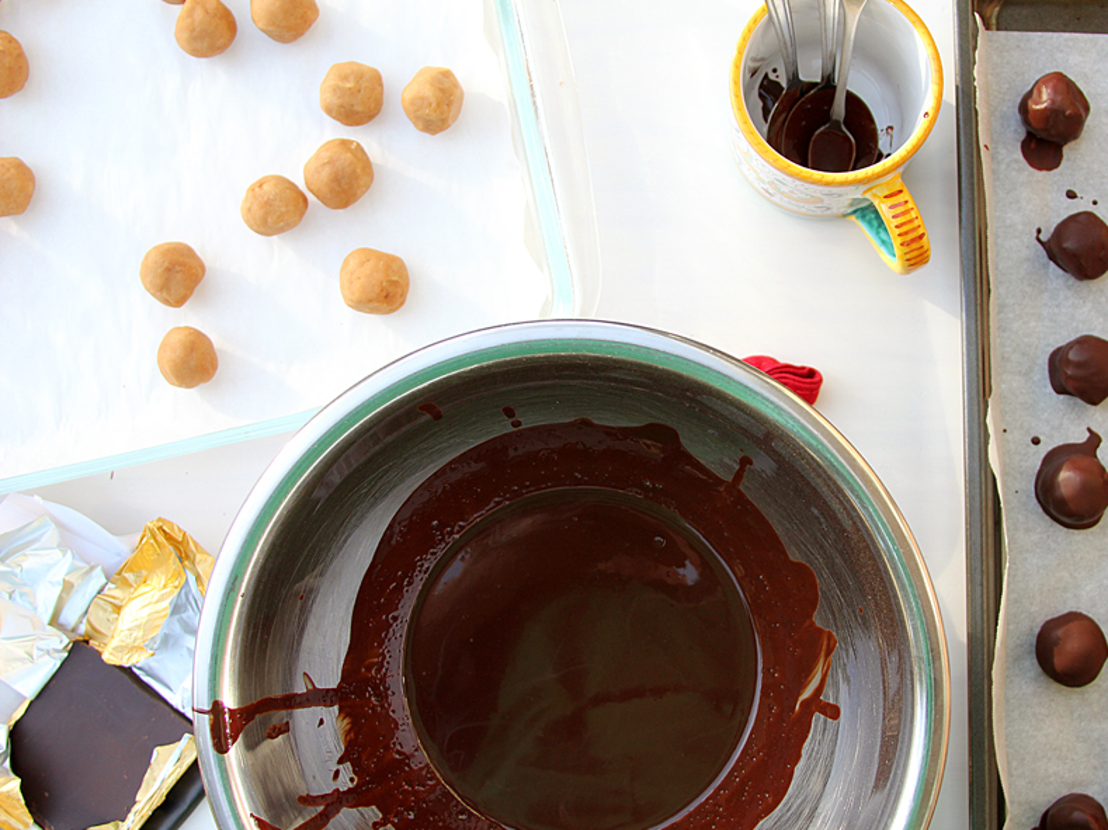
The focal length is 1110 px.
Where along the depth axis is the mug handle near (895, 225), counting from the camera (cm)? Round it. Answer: 37
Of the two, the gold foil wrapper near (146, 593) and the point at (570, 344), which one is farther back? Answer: gold foil wrapper near (146, 593)
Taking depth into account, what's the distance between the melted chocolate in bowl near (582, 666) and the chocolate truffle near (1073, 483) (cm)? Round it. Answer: 18
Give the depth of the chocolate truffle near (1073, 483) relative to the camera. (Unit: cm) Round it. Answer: 39
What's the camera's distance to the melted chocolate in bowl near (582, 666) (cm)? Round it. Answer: 37
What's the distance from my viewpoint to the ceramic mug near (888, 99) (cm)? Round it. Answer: 41
